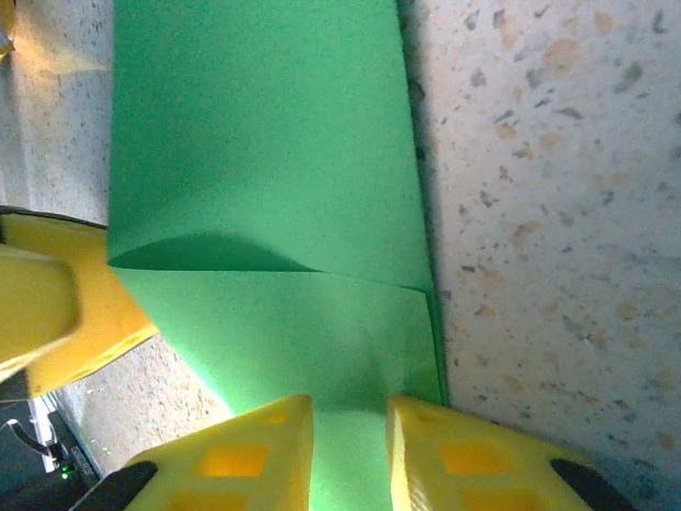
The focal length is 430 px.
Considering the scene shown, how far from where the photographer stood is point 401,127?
0.07 m

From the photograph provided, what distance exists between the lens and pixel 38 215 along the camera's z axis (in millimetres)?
139

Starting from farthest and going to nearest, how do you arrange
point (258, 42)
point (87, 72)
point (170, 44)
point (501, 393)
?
point (87, 72) → point (170, 44) → point (258, 42) → point (501, 393)

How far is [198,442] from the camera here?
7.0cm

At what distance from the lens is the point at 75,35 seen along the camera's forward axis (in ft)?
0.58

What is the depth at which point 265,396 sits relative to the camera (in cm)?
12.2

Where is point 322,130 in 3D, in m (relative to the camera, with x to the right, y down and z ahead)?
(-0.004, -0.026, 0.087)

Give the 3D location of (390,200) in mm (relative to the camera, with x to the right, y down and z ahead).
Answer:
(9, -10, 80)

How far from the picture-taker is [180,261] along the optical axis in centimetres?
12.5

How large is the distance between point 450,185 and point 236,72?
6.2cm

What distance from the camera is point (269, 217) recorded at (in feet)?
0.34

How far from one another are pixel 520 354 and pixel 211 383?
0.326ft

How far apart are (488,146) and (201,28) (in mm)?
83

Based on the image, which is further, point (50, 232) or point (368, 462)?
point (50, 232)

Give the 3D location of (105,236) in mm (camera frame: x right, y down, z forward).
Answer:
(-73, -6, 132)

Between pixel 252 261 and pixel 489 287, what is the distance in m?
0.06

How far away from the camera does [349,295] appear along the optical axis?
92 mm

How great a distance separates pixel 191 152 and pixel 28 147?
9.14 inches

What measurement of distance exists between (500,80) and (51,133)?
0.25m

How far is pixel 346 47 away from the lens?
0.08m

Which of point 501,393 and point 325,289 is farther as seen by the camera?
point 325,289

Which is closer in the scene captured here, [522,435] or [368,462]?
[522,435]

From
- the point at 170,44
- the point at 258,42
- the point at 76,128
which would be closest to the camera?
the point at 258,42
